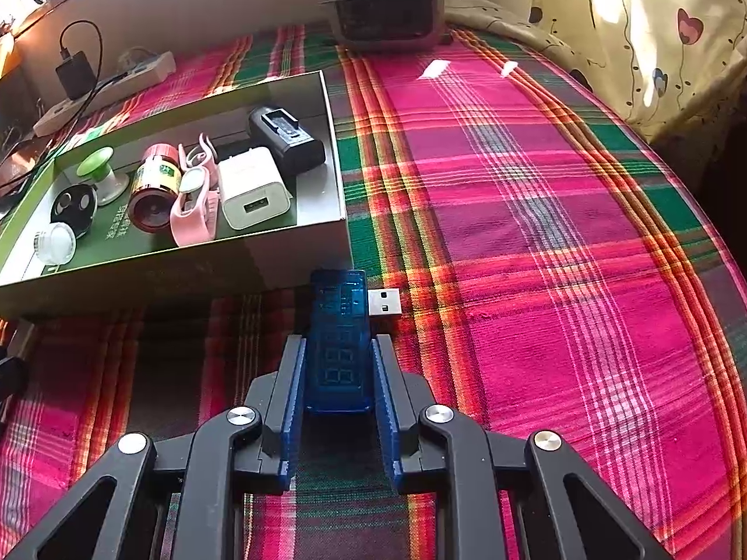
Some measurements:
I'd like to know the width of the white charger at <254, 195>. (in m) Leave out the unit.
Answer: 0.032
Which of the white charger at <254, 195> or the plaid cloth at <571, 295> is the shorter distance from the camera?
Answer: plaid cloth
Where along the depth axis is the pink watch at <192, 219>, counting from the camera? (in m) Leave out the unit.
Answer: 0.165
